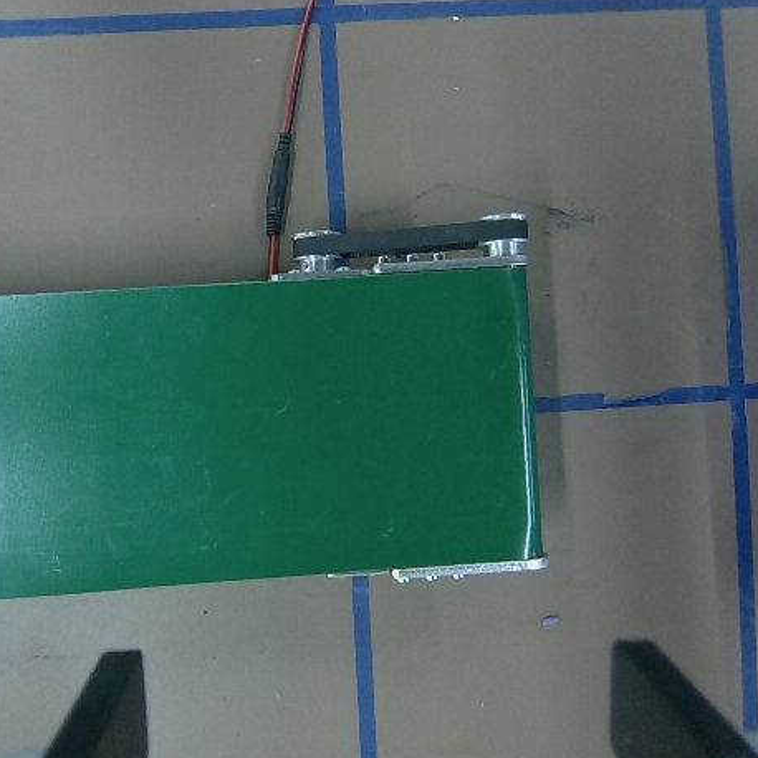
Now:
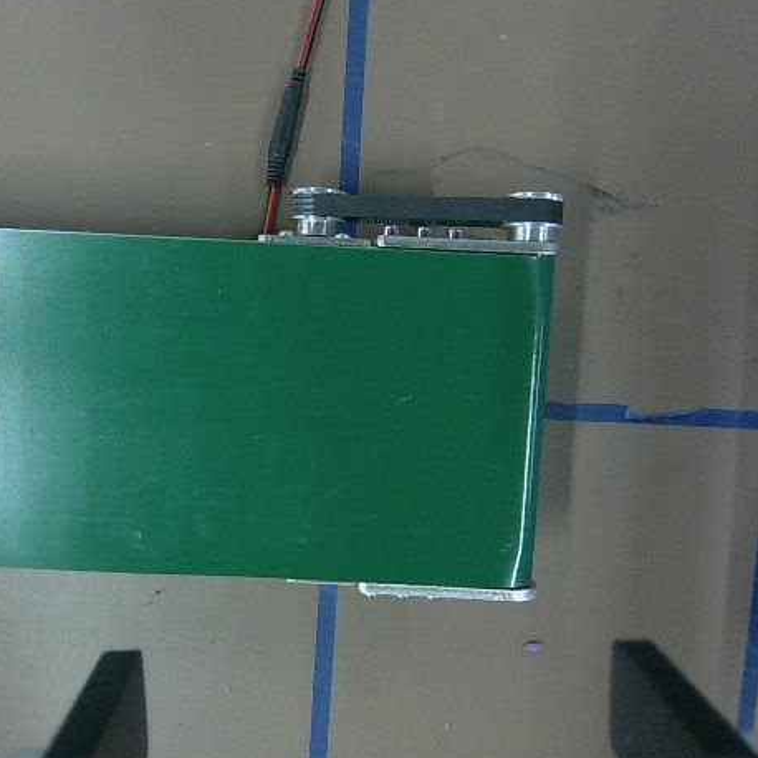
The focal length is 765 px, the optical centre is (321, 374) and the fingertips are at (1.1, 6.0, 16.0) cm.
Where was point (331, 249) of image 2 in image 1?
[331, 280]
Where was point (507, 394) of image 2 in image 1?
[500, 389]
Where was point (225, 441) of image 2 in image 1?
[249, 458]
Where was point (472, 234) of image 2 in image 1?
[453, 255]
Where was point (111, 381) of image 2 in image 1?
[131, 417]
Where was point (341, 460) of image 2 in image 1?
[359, 463]
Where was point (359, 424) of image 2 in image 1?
[371, 429]
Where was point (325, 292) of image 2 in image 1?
[331, 317]
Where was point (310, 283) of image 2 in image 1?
[317, 312]
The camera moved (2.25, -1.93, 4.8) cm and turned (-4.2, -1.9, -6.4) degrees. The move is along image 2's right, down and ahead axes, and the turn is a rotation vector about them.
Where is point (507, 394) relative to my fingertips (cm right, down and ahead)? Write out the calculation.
Match in image 1: (500, 389)
Lens distortion: small
With the camera's turn undone = (500, 389) rotated by (4.2, 1.9, 6.4) degrees = (527, 354)
Shift in y = 354 − 394 = -40 px
Pixels from centre = 354 − 374 = -20 px
Depth = (focal length × move down − pixels from centre × move ahead) / shift = (765 × (-1.93) − (-20) × 4.8) / (-40) = (-1476.45 − (-96)) / (-40) = -1380.45 / (-40) = 34.5 cm
Right of the camera = (x − centre x) × depth / focal length = (507 − 321) × 34.5 / 765 = 8.4 cm
Down from the camera = (y − centre y) × depth / focal length = (394 − 374) × 34.5 / 765 = 0.9 cm
Offset = (right, down, depth) − fingertips = (8.4, 0.9, 34.5) − (1.1, 6.0, 16.0) = (7.3, -5.1, 18.5) cm
Would the fingertips close on that exact spot? no
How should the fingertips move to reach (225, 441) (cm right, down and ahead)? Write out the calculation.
Match in image 1: (249, 458)
Lens distortion: small
With the camera's turn undone = (249, 458) rotated by (4.2, 1.9, 6.4) degrees = (269, 395)
Shift in y = 395 − 441 = -46 px
Pixels from centre = 395 − 374 = 21 px
Depth = (focal length × move down − pixels from centre × move ahead) / shift = (765 × (-1.93) − 21 × 4.8) / (-46) = (-1476.45 − 100.8) / (-46) = -1577.25 / (-46) = 34.3 cm
Right of the camera = (x − centre x) × depth / focal length = (225 − 321) × 34.3 / 765 = -4.3 cm
Down from the camera = (y − centre y) × depth / focal length = (441 − 374) × 34.3 / 765 = 3.0 cm
Offset = (right, down, depth) − fingertips = (-4.3, 3.0, 34.3) − (1.1, 6.0, 16.0) = (-5.4, -3.0, 18.3) cm
Would the fingertips close on that exact spot? no
